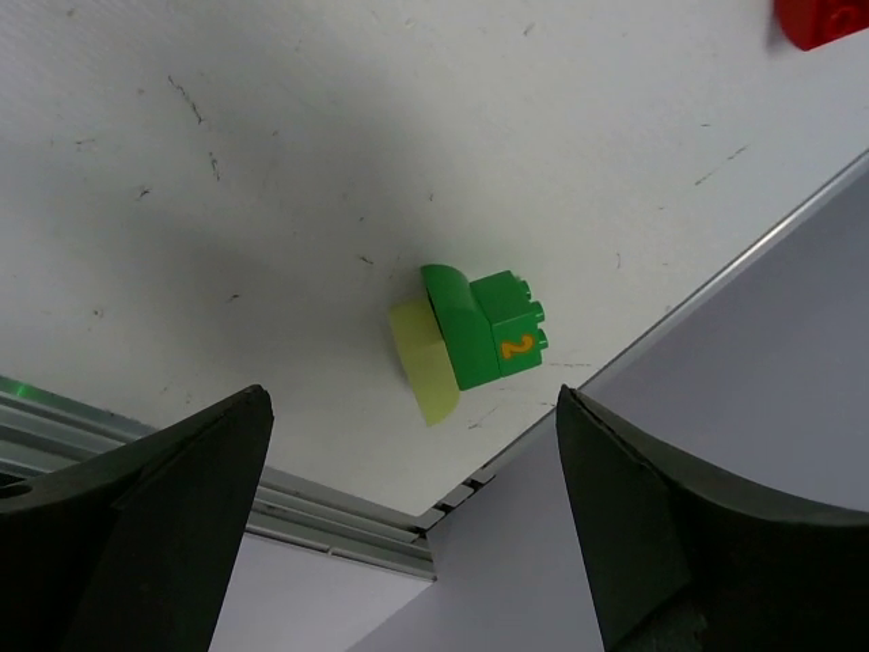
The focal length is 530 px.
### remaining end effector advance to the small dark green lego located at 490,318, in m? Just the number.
0.062

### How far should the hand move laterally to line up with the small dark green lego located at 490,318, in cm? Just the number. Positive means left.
-2.9

